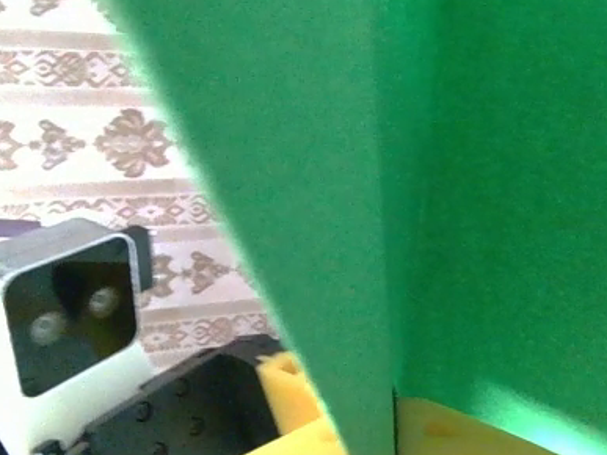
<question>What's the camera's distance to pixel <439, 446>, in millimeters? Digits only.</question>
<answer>74</answer>
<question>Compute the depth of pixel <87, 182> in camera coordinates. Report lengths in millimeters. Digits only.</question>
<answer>628</answer>
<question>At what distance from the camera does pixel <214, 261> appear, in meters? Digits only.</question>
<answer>0.689</answer>
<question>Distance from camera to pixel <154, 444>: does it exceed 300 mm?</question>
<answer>no</answer>
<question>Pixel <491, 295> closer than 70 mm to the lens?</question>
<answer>no</answer>
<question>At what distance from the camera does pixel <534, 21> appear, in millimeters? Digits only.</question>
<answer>100</answer>
